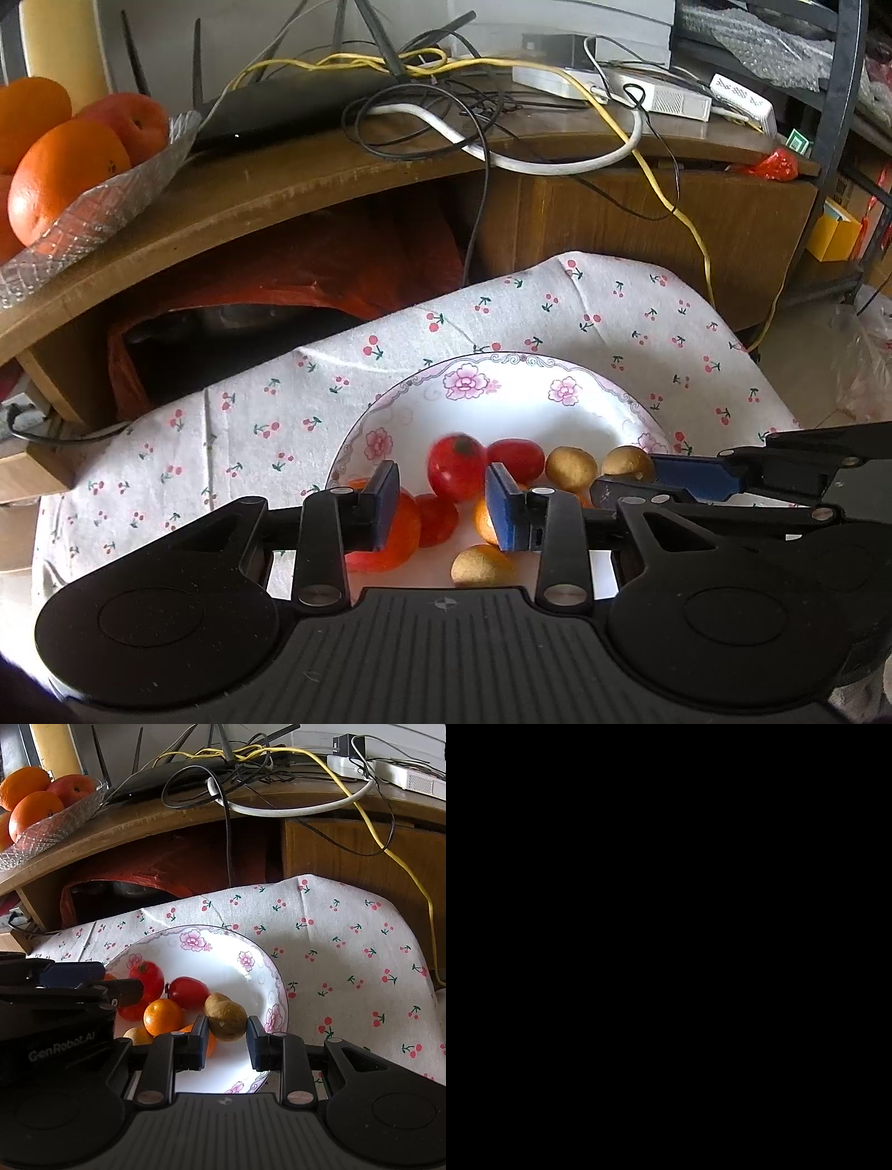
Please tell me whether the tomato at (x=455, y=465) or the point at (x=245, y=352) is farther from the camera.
The point at (x=245, y=352) lies farther out.
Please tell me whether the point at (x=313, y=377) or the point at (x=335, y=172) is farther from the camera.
The point at (x=313, y=377) lies farther out.
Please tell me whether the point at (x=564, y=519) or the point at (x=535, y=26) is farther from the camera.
The point at (x=535, y=26) lies farther out.
